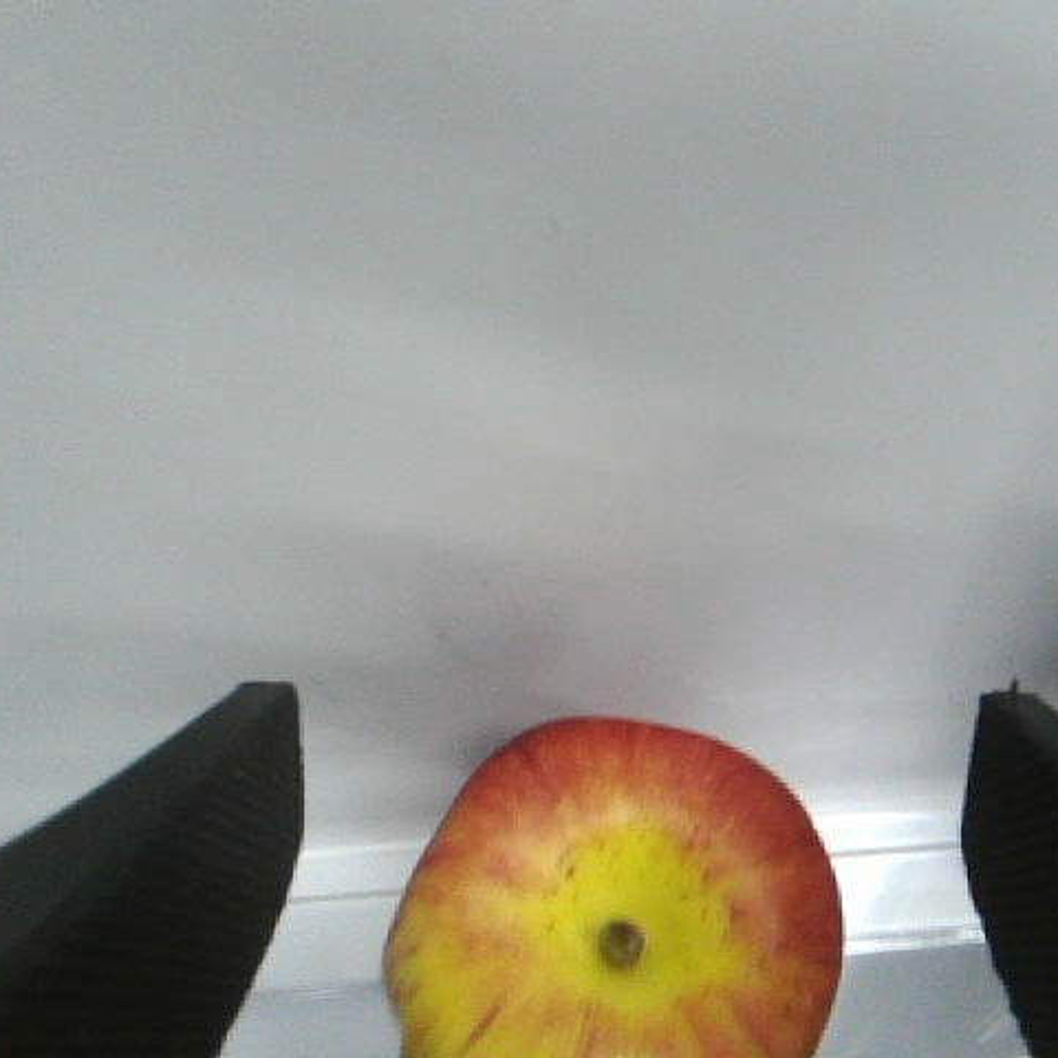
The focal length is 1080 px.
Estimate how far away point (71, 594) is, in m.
0.18
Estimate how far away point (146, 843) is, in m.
0.08
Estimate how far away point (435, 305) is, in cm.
17.7
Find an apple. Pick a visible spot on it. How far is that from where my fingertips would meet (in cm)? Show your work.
Where the fingertips would meet: pixel (648, 769), depth ≈ 12.0 cm
Apple: pixel (624, 887), depth ≈ 17.1 cm
Forward = object depth − fingertip depth = 17.1 − 12.0 = 5.1 cm
Right of the fingertips ≈ -0.4 cm
Down from the fingertips ≈ 3.1 cm
Distance = √(forward² + right² + down²) = √(5.1² + (-0.4)² + 3.1²) = 6.0 cm
